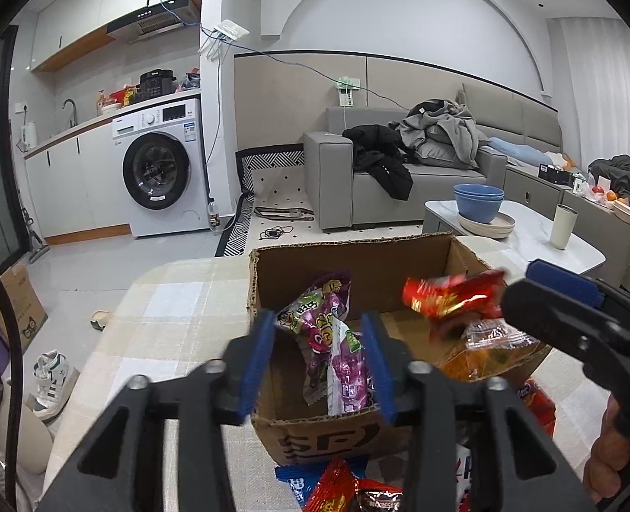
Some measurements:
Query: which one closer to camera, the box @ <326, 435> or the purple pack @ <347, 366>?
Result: the box
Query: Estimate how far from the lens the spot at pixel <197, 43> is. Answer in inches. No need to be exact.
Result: 62 inches
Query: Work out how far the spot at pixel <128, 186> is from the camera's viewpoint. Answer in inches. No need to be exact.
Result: 66 inches
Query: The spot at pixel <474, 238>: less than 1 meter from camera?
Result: yes
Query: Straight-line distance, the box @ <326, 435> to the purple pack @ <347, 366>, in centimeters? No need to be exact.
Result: 9 centimeters
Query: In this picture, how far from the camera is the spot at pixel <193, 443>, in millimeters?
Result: 46 millimeters
